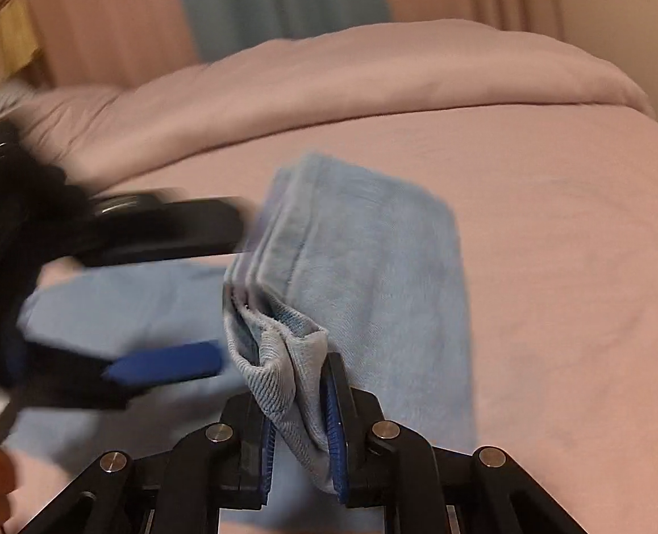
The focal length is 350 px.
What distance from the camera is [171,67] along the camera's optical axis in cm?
113.2

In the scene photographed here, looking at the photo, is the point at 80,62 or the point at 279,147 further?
the point at 80,62

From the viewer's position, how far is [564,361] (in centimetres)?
15.1

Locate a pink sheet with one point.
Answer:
[612,282]

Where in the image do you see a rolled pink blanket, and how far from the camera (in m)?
(357, 78), 0.474 m

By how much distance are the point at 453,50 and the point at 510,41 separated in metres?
0.167

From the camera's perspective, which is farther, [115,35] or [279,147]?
[115,35]

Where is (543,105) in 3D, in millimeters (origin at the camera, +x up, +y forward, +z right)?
(261, 452, 355)

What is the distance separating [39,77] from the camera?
1052mm

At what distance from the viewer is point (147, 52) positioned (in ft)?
3.529

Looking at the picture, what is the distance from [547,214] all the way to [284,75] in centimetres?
45.9

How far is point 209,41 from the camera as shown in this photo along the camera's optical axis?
1.071m

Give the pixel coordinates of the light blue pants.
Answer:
(373,282)

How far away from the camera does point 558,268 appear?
20.0 centimetres

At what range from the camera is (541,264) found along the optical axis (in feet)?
0.678

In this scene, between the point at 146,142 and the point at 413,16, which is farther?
the point at 413,16

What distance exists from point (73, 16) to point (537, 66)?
1675 millimetres

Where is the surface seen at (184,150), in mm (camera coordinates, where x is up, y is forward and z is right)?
(192, 515, -231)

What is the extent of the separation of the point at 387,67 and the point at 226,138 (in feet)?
0.897

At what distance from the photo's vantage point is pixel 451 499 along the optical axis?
0.222ft
